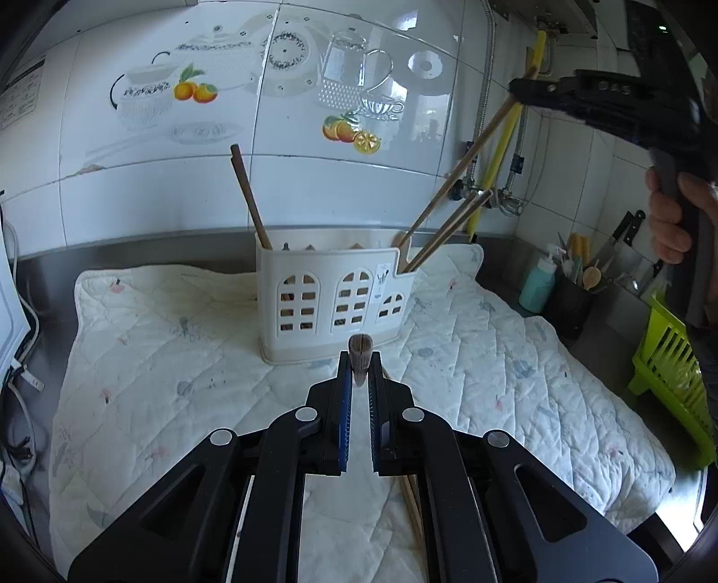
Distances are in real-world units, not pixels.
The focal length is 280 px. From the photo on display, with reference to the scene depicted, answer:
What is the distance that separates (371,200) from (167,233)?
1.090 ft

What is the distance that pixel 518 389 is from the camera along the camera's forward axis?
0.319m

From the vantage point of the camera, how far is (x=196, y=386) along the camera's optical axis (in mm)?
247

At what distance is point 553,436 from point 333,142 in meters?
0.506

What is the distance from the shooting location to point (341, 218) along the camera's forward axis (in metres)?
0.446

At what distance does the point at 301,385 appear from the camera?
0.285 metres

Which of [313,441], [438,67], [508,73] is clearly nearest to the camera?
[313,441]

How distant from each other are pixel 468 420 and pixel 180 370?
1.092 feet

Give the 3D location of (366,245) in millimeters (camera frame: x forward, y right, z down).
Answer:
(351, 7, -57)

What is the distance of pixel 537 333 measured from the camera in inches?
17.03

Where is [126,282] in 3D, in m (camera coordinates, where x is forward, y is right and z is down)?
(0.290, -0.336, -0.011)

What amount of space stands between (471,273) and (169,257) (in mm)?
596

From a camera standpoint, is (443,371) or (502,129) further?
(502,129)

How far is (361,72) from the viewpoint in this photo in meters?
0.327

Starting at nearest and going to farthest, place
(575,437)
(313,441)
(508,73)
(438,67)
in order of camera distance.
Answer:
(313,441) → (575,437) → (438,67) → (508,73)

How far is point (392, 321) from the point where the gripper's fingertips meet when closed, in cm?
24.0

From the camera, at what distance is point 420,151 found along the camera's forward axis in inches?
17.31

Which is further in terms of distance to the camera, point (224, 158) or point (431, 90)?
point (431, 90)

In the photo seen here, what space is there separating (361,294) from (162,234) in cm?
30.0

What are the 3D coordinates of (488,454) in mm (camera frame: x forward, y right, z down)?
(56, 32, 41)

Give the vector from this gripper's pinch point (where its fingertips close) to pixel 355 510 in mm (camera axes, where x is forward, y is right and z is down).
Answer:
(41, -5, 143)

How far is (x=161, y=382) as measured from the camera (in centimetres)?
23.5

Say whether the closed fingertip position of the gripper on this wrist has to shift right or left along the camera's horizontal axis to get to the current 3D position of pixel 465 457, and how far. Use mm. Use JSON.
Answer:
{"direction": "right", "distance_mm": 30}

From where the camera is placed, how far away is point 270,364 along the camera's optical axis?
303mm

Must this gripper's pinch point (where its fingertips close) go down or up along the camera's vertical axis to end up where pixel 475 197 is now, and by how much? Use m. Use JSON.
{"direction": "up", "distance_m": 0.126}

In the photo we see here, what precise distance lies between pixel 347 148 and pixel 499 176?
353 millimetres

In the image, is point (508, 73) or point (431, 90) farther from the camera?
point (508, 73)
